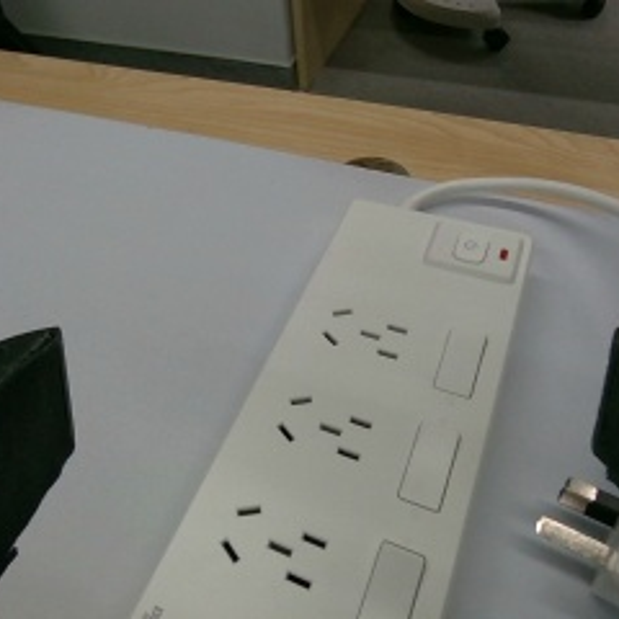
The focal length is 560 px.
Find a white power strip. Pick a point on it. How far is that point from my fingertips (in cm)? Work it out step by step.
Where the fingertips would meet: at (324, 341), depth ≈ 11.2 cm
White power strip: at (321, 530), depth ≈ 17.7 cm
Forward = object depth − fingertip depth = 17.7 − 11.2 = 6.5 cm
Right of the fingertips ≈ 0.4 cm
Down from the fingertips ≈ 6.3 cm
Distance = √(forward² + right² + down²) = √(6.5² + 0.4² + 6.3²) = 9.1 cm
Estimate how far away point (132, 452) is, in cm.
22.7
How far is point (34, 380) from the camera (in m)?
0.080
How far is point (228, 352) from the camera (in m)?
0.254
